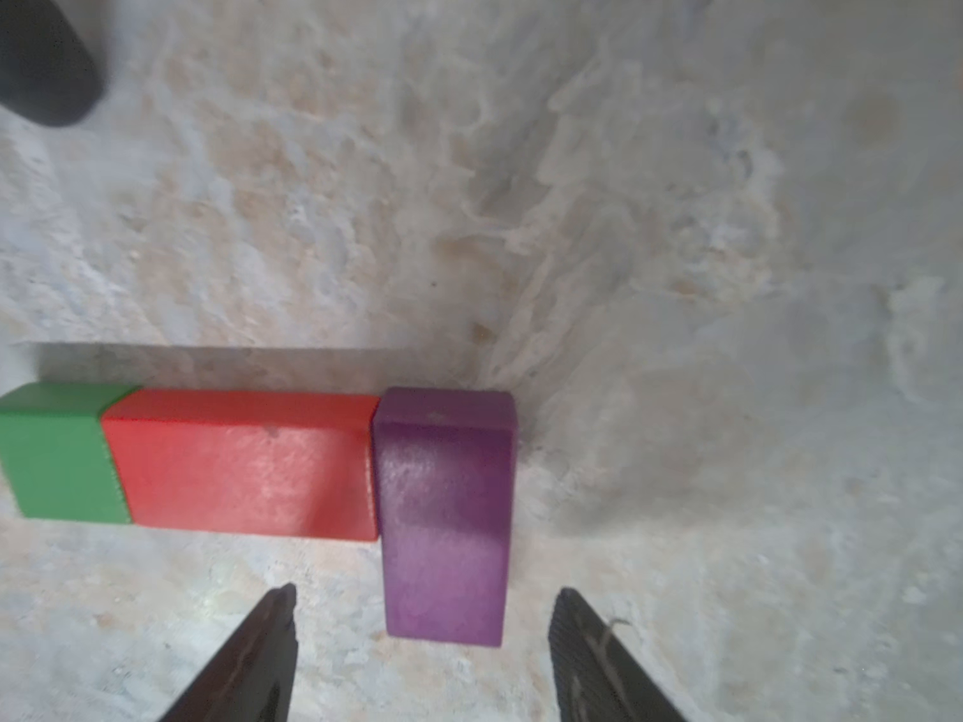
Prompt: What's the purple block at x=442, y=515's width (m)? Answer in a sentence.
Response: The estimated width of the purple block at x=442, y=515 is 0.029 m.

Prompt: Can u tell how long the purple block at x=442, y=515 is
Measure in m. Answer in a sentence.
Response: Lengthwise, the purple block at x=442, y=515 comes in at around 0.060 m.

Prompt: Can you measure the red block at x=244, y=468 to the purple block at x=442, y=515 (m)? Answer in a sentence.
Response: The segment joining the red block at x=244, y=468 and the purple block at x=442, y=515 has a length of 0.046 m.

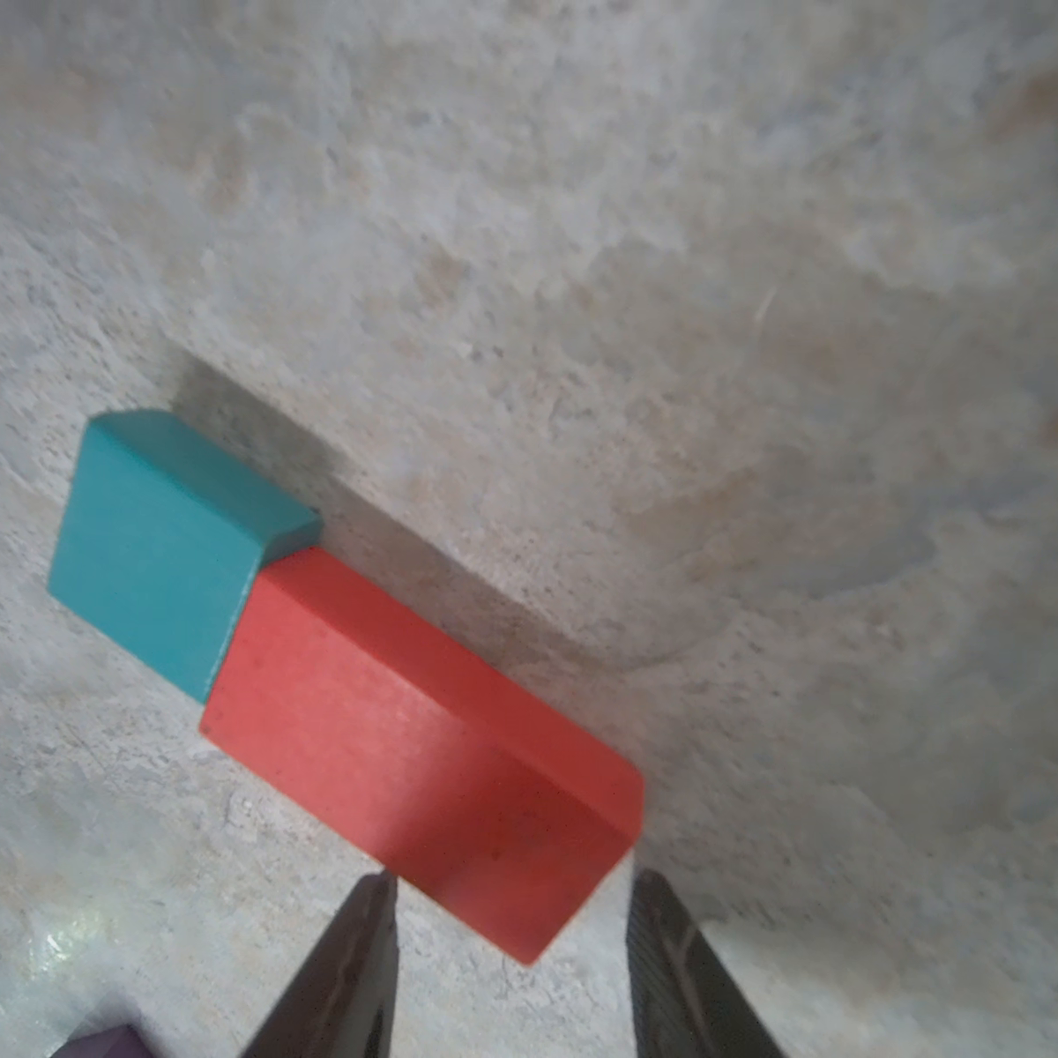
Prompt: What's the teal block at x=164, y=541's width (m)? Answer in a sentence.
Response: The estimated width of the teal block at x=164, y=541 is 0.030 m.

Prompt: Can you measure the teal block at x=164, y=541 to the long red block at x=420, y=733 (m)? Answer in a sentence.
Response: The segment joining the teal block at x=164, y=541 and the long red block at x=420, y=733 has a length of 0.044 m.

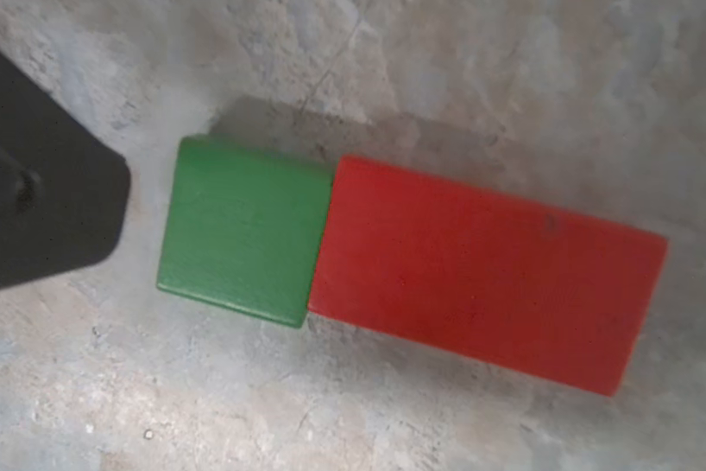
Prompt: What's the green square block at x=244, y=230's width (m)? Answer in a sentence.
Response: The estimated width of the green square block at x=244, y=230 is 0.031 m.

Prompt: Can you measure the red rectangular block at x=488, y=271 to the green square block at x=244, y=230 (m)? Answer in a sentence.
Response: The segment joining the red rectangular block at x=488, y=271 and the green square block at x=244, y=230 has a length of 0.047 m.

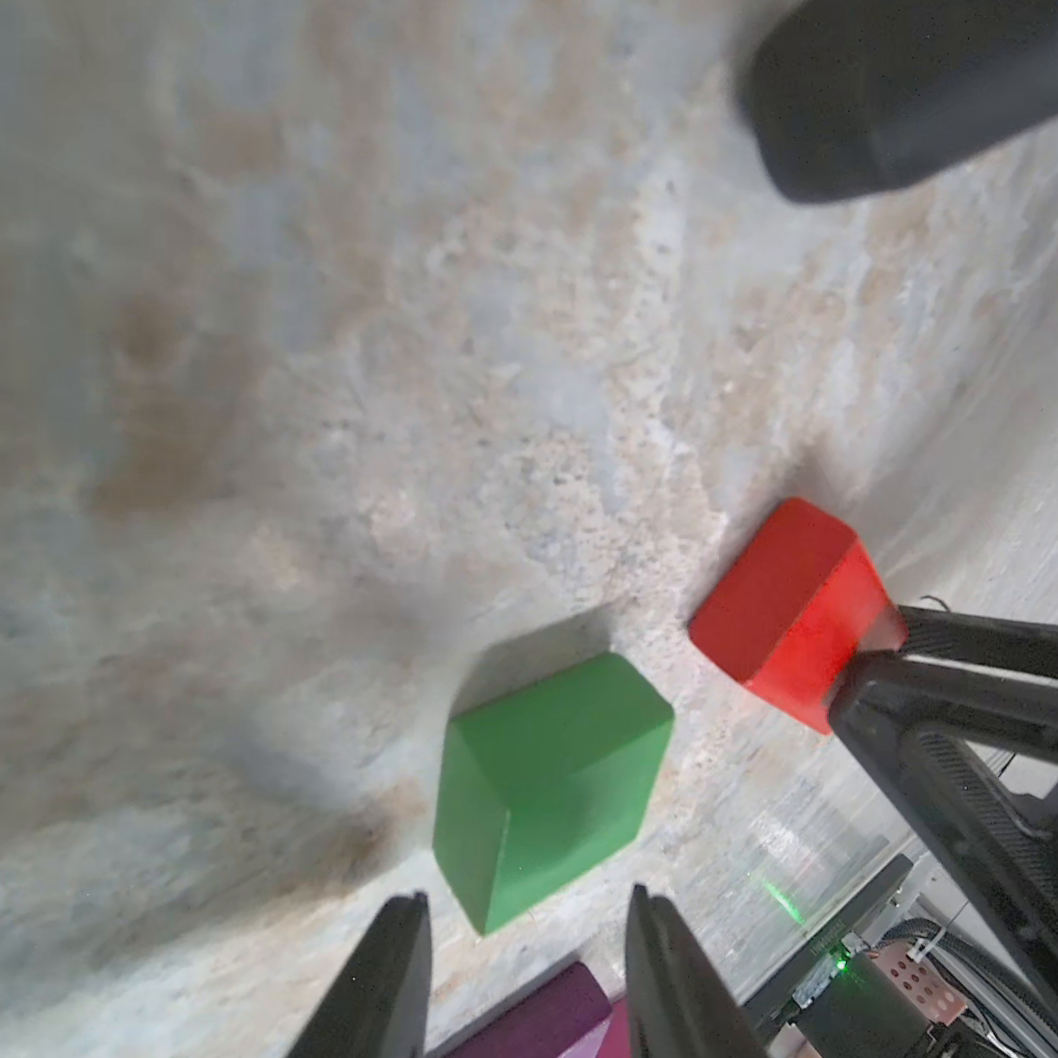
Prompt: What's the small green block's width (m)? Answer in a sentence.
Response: The estimated width of the small green block is 0.040 m.

